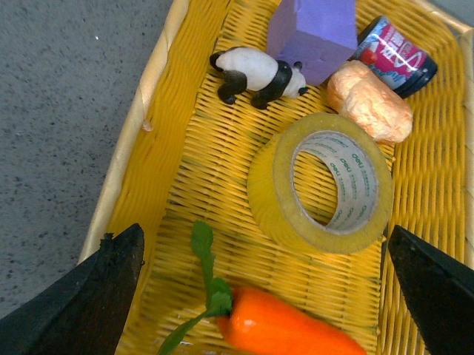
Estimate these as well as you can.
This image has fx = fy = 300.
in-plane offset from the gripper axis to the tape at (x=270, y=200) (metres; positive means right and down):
[0.014, 0.051]
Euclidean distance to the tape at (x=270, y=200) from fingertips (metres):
0.111
